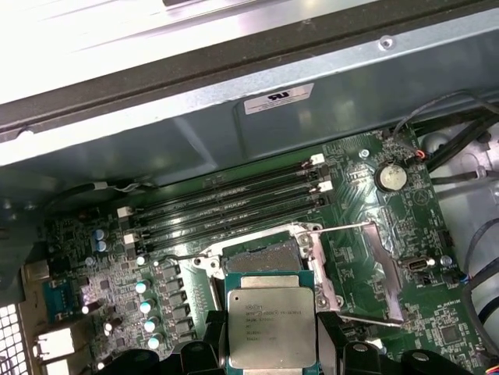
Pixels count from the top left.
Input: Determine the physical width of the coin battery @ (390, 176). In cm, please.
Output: about 2.4 cm
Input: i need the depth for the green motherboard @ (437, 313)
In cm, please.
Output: about 22.7 cm
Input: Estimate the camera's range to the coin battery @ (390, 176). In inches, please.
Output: about 9.2 in
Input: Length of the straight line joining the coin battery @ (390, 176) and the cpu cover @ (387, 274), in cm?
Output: about 7.4 cm
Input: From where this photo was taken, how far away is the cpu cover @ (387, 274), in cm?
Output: about 23.1 cm
